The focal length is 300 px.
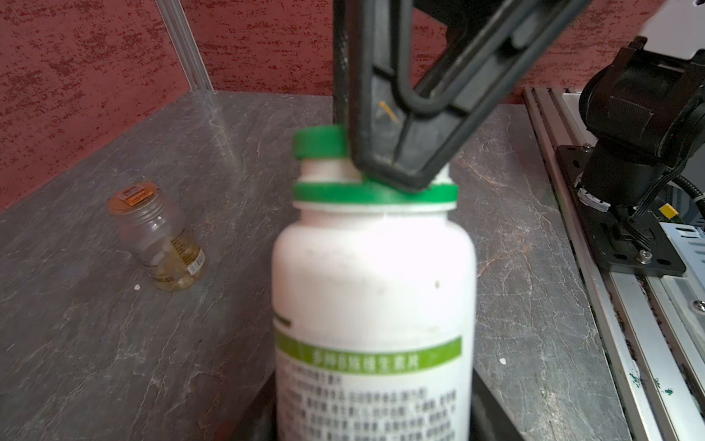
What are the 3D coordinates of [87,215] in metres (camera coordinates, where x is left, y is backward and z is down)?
(0.340, -0.417, -0.008)

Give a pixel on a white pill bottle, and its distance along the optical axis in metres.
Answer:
(373,291), 0.056 metres

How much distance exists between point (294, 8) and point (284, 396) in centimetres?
68.1

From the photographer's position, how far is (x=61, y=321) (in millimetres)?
309

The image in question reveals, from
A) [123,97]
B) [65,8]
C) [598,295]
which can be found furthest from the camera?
[123,97]

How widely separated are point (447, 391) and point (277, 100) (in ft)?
2.099

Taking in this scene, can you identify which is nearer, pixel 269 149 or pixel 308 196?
pixel 308 196

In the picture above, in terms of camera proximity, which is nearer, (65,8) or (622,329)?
(622,329)

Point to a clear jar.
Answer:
(158, 239)

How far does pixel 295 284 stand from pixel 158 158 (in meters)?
0.539

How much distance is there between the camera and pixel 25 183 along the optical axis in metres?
0.480

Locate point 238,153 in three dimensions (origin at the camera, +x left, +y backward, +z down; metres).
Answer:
(0.179, -0.492, -0.100)

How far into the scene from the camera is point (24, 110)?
1.525ft

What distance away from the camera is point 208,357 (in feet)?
0.878

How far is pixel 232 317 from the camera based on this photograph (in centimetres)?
29.1

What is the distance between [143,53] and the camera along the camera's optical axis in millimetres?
619

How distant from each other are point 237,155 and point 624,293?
507mm

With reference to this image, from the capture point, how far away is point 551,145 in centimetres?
42.9

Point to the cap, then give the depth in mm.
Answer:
[319,143], 61 mm

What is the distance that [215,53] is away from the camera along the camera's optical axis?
27.55 inches
